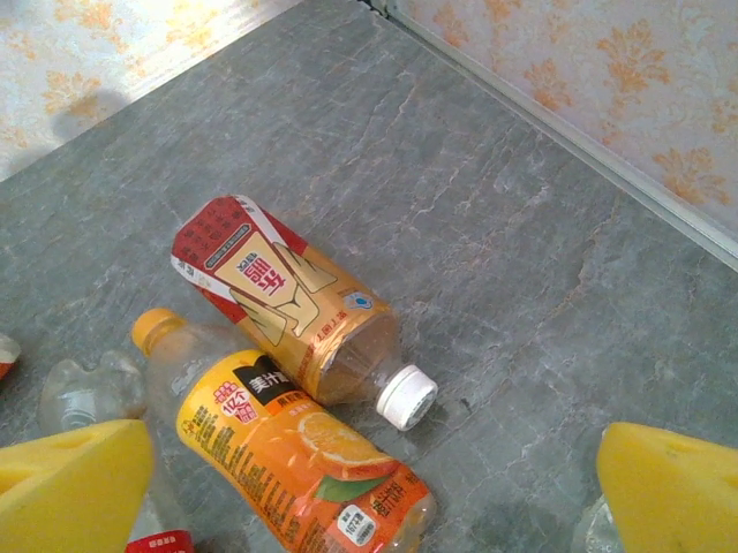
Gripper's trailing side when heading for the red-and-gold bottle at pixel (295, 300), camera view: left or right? right
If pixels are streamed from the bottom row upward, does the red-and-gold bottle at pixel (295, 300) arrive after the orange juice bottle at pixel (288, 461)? yes
